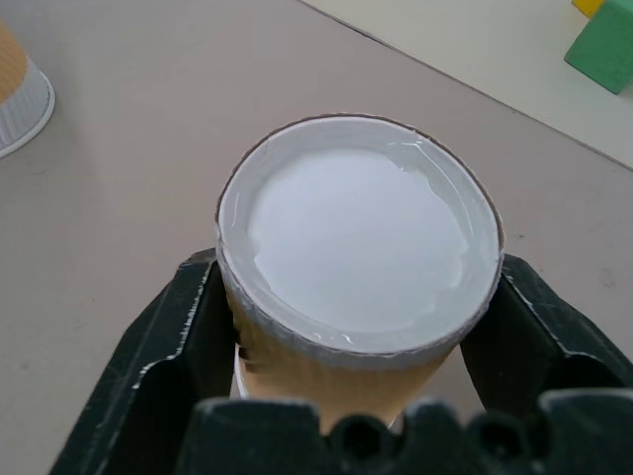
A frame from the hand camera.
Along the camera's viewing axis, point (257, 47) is 22.8 centimetres out.
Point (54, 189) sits 16.3 centimetres from the camera.
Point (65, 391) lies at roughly 12.6 centimetres from the camera.
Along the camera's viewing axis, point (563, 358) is 6.1 centimetres out.
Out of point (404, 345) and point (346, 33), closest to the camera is point (404, 345).
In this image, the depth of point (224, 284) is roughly 7.6 centimetres.
